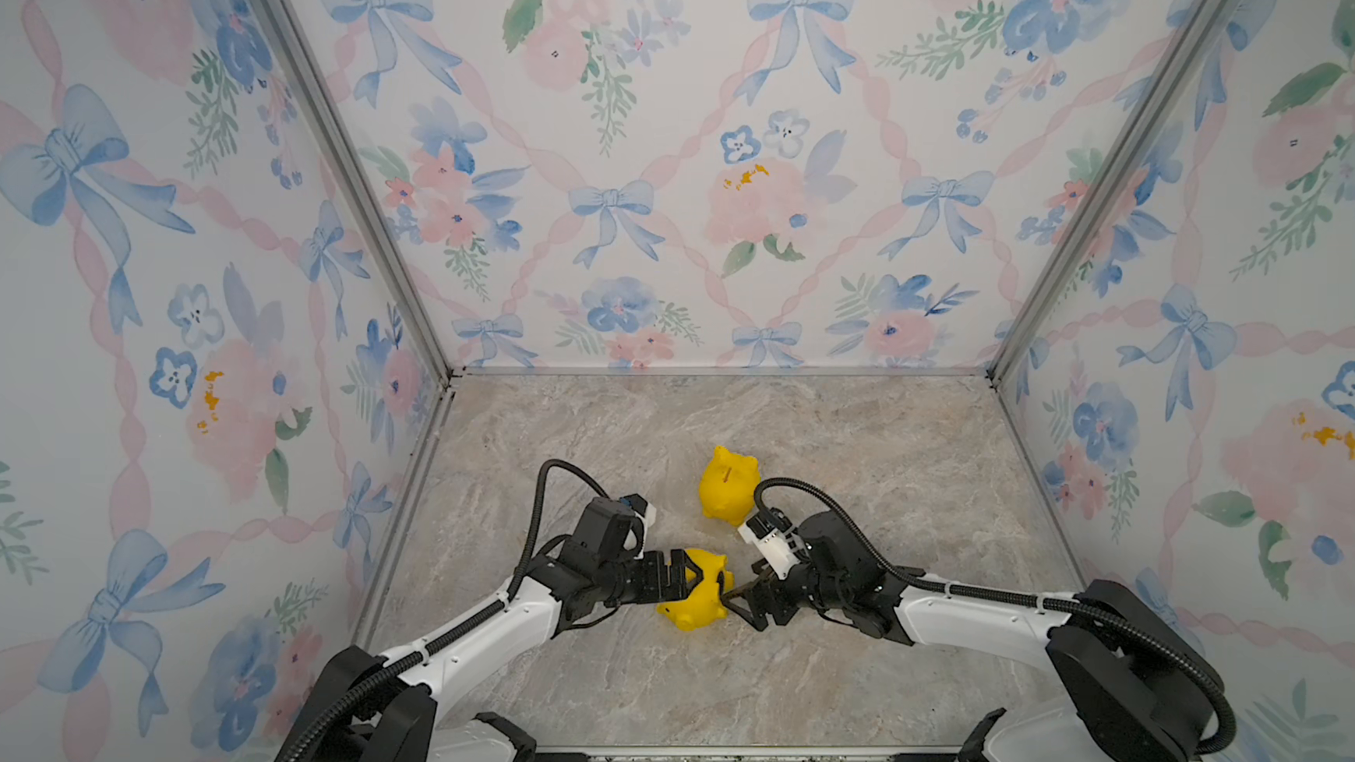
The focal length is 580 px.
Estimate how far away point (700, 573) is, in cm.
82.6
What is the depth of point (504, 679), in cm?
84.4
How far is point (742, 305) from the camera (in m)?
1.151
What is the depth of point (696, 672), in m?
0.851
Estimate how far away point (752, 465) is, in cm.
95.9
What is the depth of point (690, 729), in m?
0.805
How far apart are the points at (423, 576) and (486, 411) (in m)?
0.356
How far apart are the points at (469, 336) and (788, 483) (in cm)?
82.5
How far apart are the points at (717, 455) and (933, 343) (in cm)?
57.7
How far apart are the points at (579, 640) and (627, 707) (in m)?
0.123
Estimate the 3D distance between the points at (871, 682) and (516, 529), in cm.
61.4
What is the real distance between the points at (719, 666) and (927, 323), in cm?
78.8
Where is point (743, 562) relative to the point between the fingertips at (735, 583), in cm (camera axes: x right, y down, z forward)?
2.2, -1.0, 10.0
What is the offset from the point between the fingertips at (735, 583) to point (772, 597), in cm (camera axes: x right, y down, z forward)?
4.1, -0.7, -9.9
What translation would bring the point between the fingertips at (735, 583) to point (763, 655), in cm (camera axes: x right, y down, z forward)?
4.4, 10.9, 0.7
